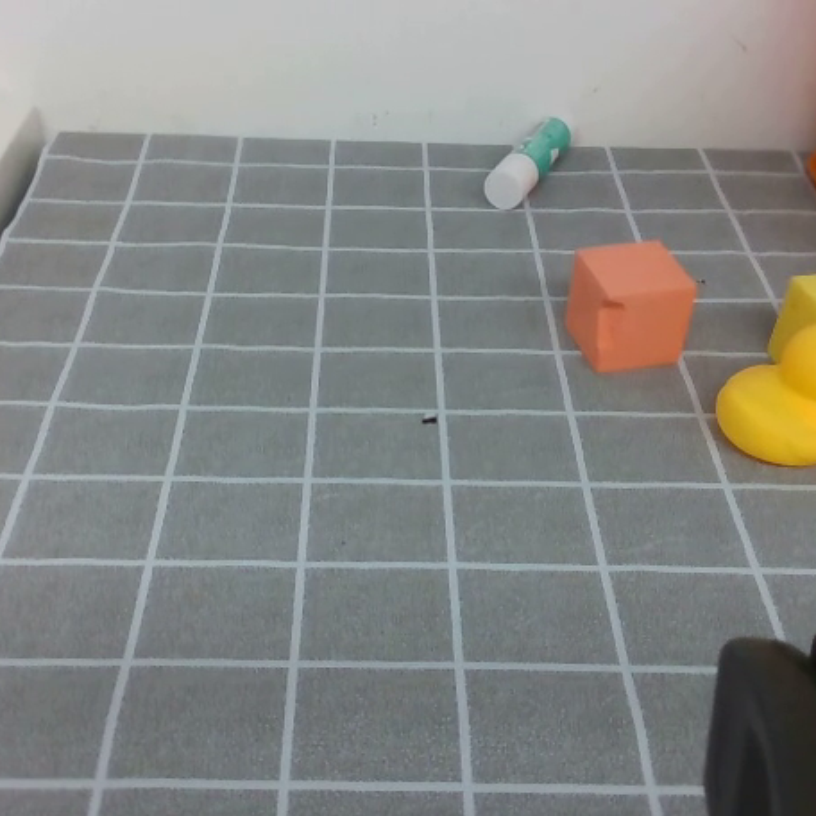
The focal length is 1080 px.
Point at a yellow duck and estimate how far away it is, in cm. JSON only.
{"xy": [788, 412], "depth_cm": 38.2}
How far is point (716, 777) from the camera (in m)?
0.113
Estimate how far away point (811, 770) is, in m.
0.084
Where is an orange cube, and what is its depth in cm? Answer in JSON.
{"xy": [629, 296], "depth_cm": 40.7}
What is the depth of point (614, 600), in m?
0.339
